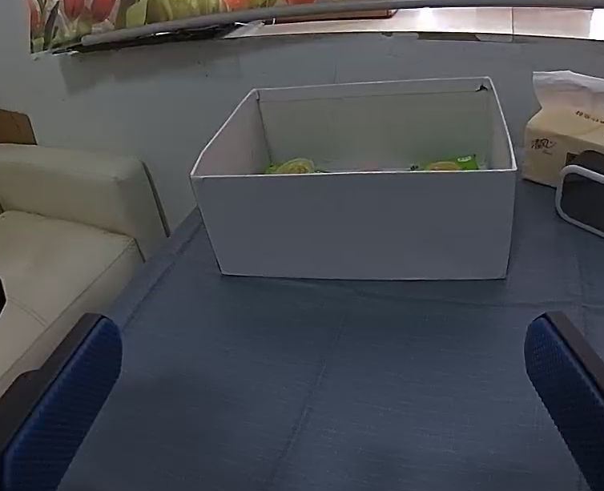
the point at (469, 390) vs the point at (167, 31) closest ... The point at (469, 390)
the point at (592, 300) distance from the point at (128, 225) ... 94.4 centimeters
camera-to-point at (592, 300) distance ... 38.8 centimeters
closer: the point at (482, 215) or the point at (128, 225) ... The point at (482, 215)
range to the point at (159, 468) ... 34.3 centimeters
